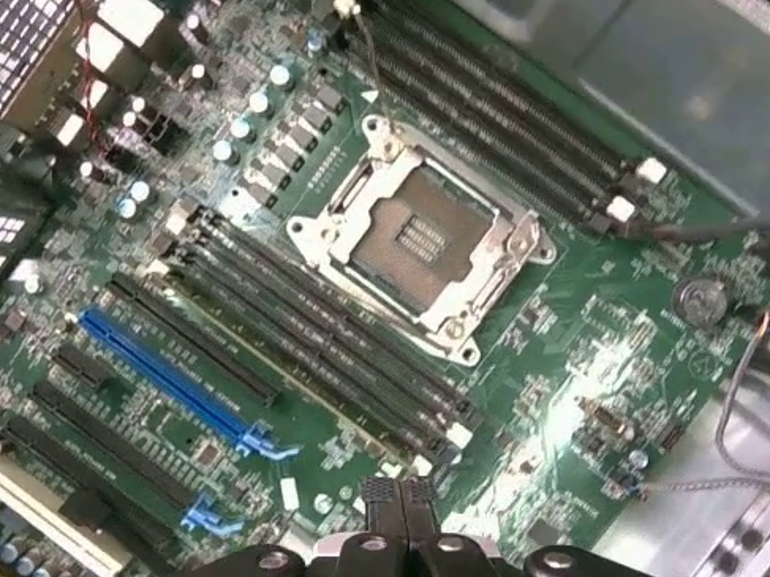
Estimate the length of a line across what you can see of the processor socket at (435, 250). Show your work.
Real size ~ 8.4 cm
Edges: (343, 183), (498, 295)
Size in pixels = sqrt((498 - 343)**2 + (295 - 183)**2) = 191 px
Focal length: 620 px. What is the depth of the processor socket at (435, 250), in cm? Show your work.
Distance from the camera = focal length * real size / size in pixels = 620 * 8.4 / 191 = 27.3 cm
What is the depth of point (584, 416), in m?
0.275
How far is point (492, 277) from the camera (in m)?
0.271
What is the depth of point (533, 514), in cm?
27.7
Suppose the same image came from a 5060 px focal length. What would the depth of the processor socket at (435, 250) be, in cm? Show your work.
Distance from the camera = focal length * real size / size in pixels = 5060 * 8.4 / 191 = 222.5 cm
